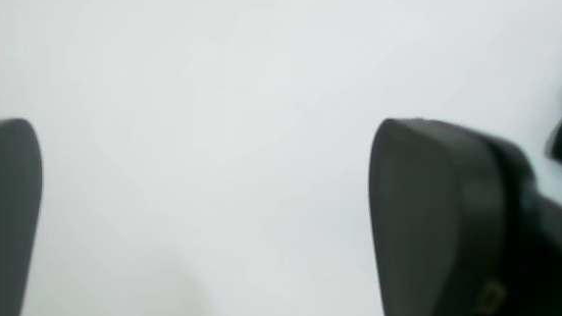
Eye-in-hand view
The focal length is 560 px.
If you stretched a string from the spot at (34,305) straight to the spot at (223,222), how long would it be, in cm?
The spot at (223,222) lies at a distance from the spot at (34,305) of about 10.5 cm.
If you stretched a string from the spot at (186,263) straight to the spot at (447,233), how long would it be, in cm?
The spot at (447,233) lies at a distance from the spot at (186,263) of about 20.3 cm.
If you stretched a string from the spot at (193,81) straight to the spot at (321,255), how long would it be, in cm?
The spot at (321,255) lies at a distance from the spot at (193,81) of about 16.4 cm.
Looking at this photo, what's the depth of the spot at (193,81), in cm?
From where the picture was taken, the spot at (193,81) is about 36.7 cm away.
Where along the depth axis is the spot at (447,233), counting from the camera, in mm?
The range from the camera to the spot at (447,233) is 80 mm.
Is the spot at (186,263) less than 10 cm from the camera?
no
